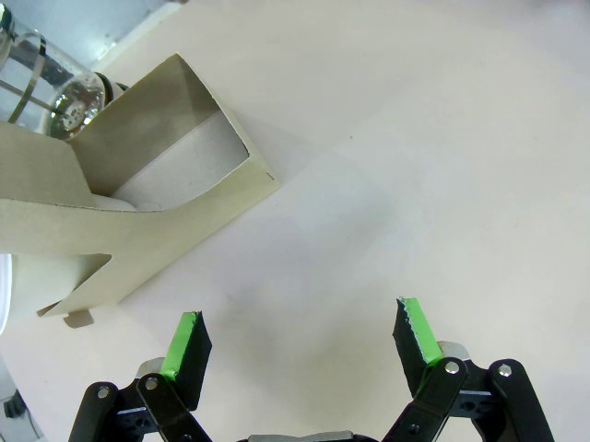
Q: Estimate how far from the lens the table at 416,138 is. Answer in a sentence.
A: It's about 23.7 centimeters away.
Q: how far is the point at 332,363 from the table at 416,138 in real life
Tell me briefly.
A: About 18.1 centimeters, straight-line.
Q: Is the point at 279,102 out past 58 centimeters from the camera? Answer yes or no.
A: No.
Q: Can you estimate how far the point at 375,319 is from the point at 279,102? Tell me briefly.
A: Looks like 18.4 centimeters.
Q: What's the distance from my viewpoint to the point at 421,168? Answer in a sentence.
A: It's about 23.5 centimeters away.
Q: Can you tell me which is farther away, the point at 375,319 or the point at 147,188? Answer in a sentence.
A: That's the point at 147,188.
